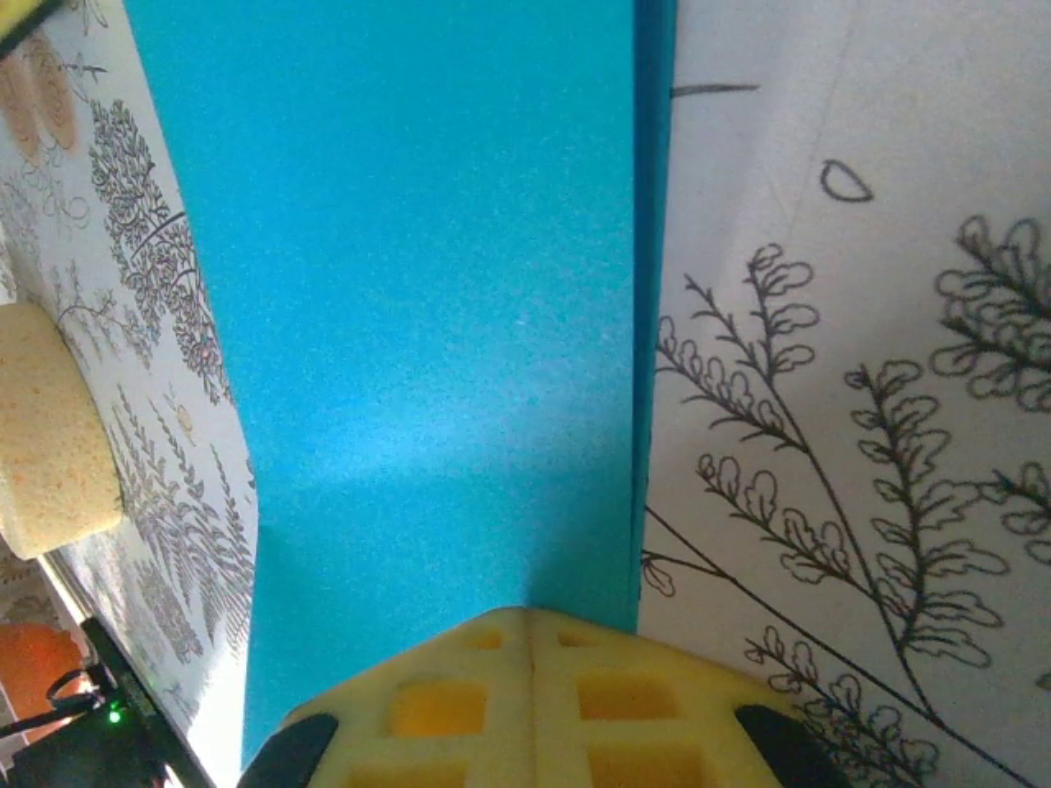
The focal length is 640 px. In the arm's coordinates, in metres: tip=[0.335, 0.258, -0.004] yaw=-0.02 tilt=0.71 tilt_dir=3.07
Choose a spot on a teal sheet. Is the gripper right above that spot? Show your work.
Teal sheet: at (411, 329)
Going straight down, the gripper lands at: (538, 637)
Offset right in the image: about -0.017 m
Offset up in the image: about 0.045 m
Image right, in the arm's axes = (cos(yaw), sin(yaw)) = (cos(-0.02), sin(-0.02)) = (1.000, -0.020)
Image up, in the arm's axes = (-sin(yaw), cos(yaw)) = (0.020, 1.000)
Move = offset right * image right + offset up * image up = -0.017 * (1.000, -0.020) + 0.045 * (0.020, 1.000) = (-0.016, 0.045) m
Goal = tip + move = (0.335, 0.258) + (-0.016, 0.045) = (0.319, 0.303) m
Distance to move = sqrt((-0.016)^2 + 0.045^2) = 0.048 m
Lined up (within 0.02 m)? 0.048 >= 0.02, so no
